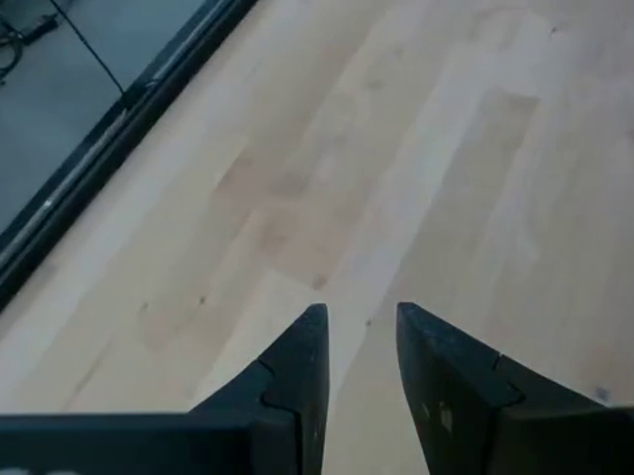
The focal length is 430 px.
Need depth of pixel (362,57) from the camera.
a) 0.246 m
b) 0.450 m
b
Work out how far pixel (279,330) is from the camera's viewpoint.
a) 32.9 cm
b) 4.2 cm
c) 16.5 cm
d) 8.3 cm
a
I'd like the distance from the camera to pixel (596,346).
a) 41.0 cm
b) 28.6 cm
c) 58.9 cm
b
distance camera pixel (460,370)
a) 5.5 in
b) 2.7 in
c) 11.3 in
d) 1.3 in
b
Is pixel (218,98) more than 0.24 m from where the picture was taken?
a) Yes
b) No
a
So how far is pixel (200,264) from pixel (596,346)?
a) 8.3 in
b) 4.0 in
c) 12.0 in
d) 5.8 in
c
